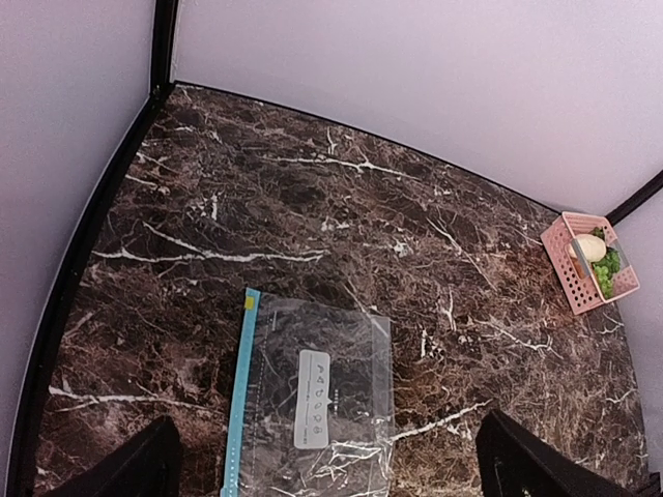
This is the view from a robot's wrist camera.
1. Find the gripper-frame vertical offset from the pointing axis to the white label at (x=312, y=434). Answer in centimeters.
22.0 cm down.
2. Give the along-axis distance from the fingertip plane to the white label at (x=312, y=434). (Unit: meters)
Approximately 0.163 m.
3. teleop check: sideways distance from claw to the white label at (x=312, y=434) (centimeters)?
1.4 cm to the left.
